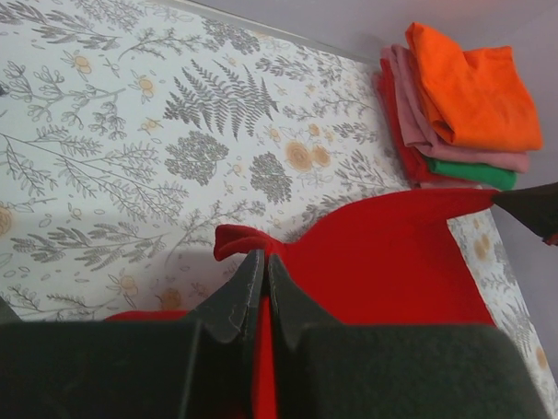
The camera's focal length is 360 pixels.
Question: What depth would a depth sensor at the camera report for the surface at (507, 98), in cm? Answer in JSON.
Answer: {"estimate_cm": 59.9}

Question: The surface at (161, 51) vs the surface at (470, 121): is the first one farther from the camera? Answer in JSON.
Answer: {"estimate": false}

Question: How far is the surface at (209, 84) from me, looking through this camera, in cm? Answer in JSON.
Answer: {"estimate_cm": 40.0}

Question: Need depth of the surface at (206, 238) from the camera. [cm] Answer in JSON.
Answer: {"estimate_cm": 33.7}

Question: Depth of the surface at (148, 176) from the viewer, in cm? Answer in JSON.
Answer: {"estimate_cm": 32.2}

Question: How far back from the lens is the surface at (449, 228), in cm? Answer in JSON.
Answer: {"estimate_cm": 62.4}

